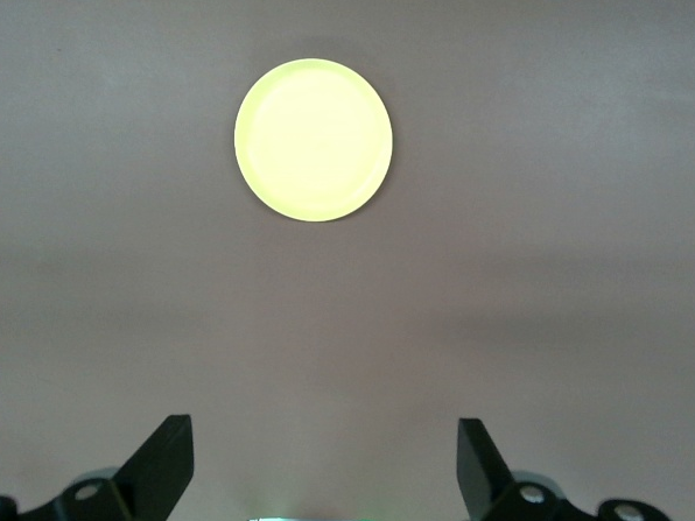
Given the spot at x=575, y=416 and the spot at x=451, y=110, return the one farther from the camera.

the spot at x=575, y=416

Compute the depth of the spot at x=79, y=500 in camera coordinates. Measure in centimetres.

10.2 cm

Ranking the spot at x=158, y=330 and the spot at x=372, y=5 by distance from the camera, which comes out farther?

the spot at x=158, y=330

